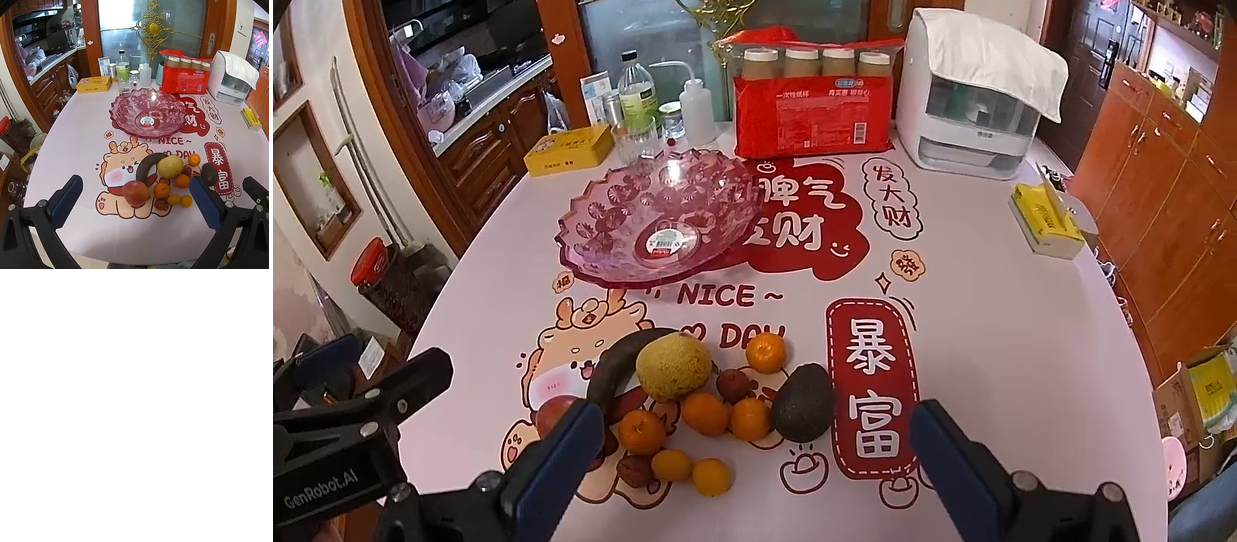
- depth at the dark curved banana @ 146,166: 13.8 in
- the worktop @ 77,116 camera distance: 20.7 in
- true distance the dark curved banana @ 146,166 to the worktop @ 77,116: 14.9 in
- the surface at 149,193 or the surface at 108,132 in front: The surface at 149,193
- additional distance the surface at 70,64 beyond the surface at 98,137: 44.3 in
